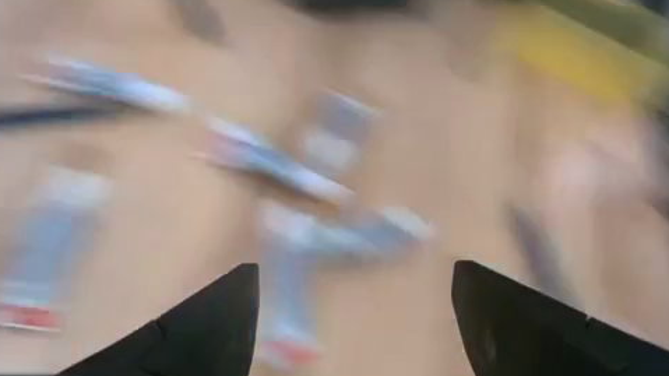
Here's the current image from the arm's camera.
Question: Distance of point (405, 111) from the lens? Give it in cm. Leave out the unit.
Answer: 44.9

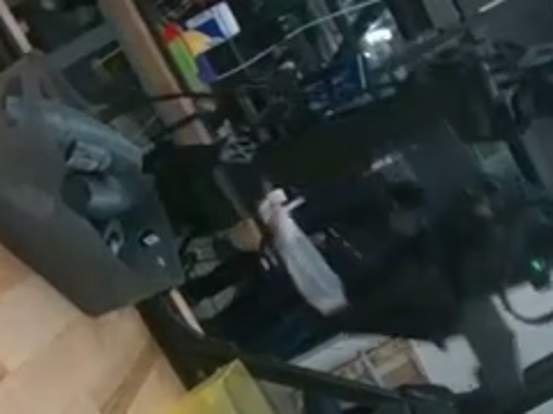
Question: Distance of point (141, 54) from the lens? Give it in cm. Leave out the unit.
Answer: 215.2

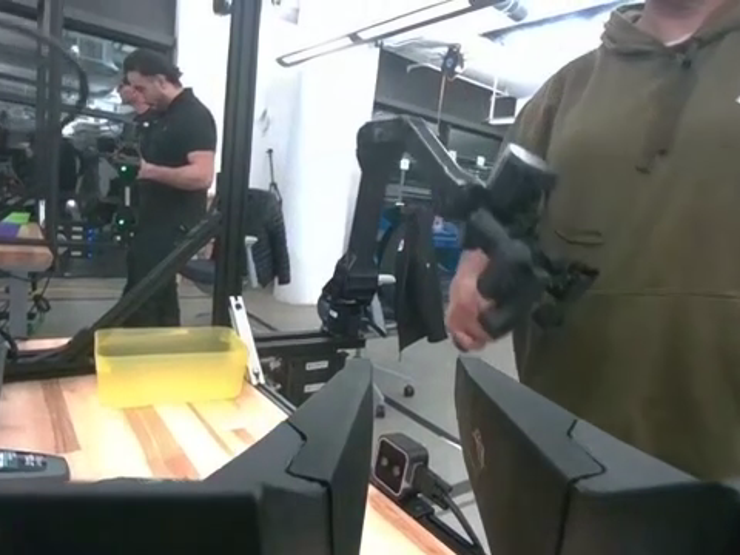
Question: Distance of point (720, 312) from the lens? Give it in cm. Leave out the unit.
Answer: 41.8

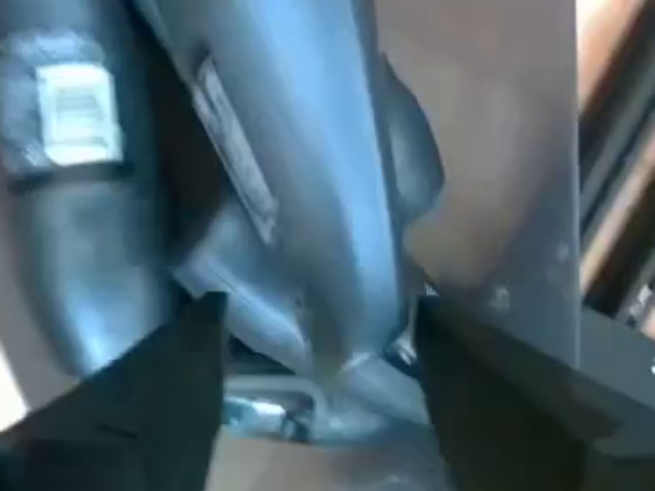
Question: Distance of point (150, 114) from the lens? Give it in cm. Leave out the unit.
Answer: 13.2

